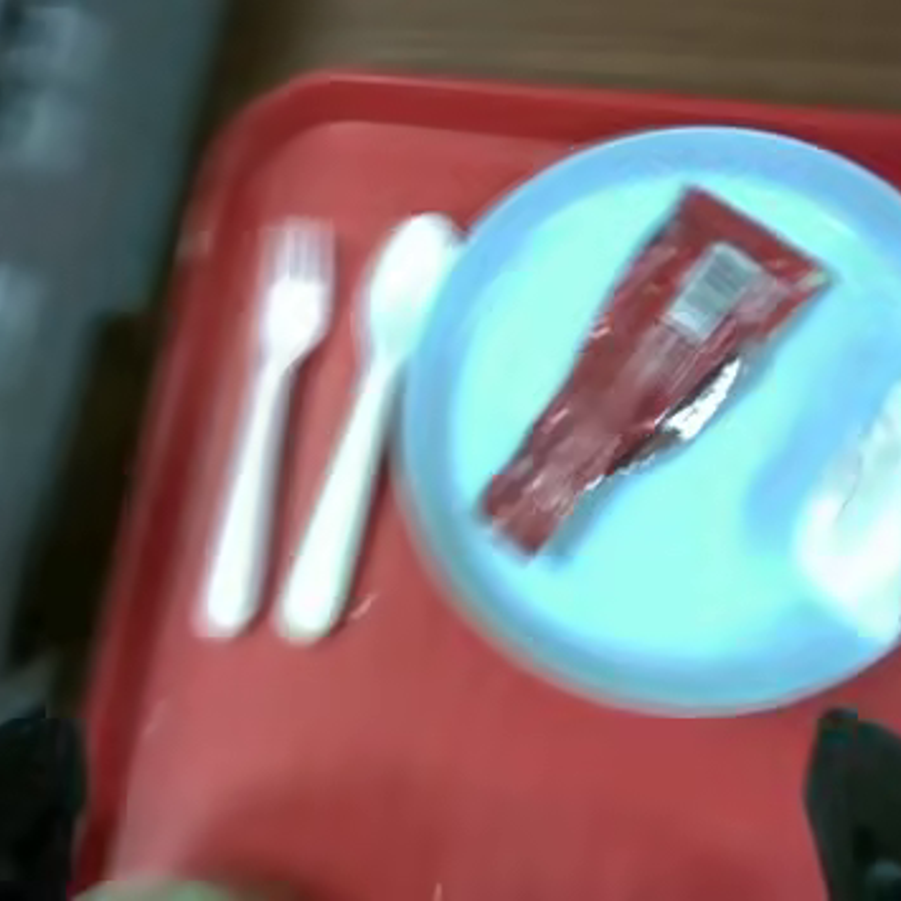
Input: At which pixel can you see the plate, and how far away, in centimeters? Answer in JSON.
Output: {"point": [656, 572], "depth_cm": 26.8}
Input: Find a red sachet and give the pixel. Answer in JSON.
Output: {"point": [643, 369]}
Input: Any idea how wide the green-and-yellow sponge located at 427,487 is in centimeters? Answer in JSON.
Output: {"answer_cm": null}
